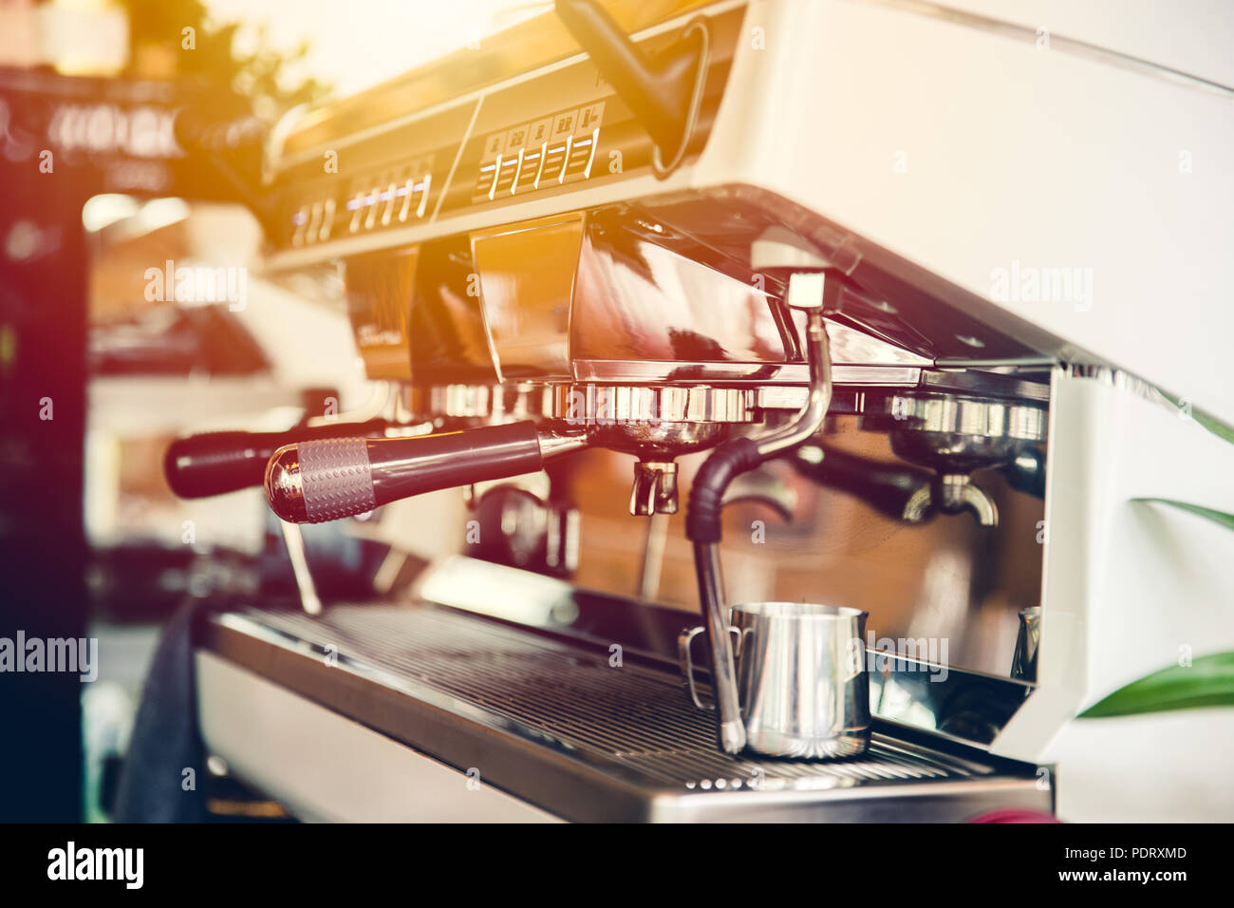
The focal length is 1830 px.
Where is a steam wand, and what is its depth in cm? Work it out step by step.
Pixel: (738, 463)
Opposite edges: (719, 742), (815, 271)
Apparent span = sqrt((815 - 719)^2 + (742 - 271)^2) = 481 px
Physical span ≈ 25.1 cm
Distance = focal length * physical span / apparent span = 1830 * 25.1 / 481 = 95.5 cm
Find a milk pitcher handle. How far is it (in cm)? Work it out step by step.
Pixel: (689, 662)
Opposite edges: (689, 695), (704, 628)
Apparent span = sqrt((704 - 689)^2 + (695 - 628)^2) = 69 px
Physical span ≈ 4.1 cm
Distance = focal length * physical span / apparent span = 1830 * 4.1 / 69 = 108.7 cm
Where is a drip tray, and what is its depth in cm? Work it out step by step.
Pixel: (584, 722)
Opposite edges: (208, 635), (1047, 808)
Apparent span = sqrt((1047 - 208)^2 + (808 - 635)^2) = 857 px
Physical span ≈ 51.0 cm
Distance = focal length * physical span / apparent span = 1830 * 51.0 / 857 = 108.9 cm
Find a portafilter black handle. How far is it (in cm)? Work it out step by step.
Pixel: (399, 468)
Opposite edges: (266, 488), (584, 439)
Apparent span = sqrt((584 - 266)^2 + (488 - 439)^2) = 322 px
Physical span ≈ 17.1 cm
Distance = focal length * physical span / apparent span = 1830 * 17.1 / 322 = 97.2 cm
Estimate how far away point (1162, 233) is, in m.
0.99
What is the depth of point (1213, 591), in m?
1.00
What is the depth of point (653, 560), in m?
1.35
